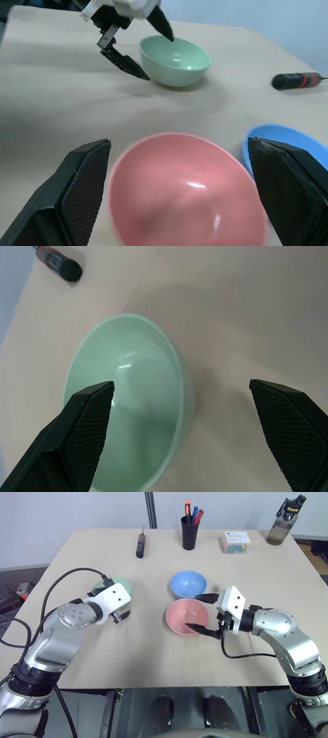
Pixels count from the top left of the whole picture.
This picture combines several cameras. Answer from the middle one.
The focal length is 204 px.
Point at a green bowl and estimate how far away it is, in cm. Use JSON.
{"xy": [128, 399], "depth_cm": 18.4}
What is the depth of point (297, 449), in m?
0.067
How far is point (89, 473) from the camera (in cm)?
7.1
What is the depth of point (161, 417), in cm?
16.0
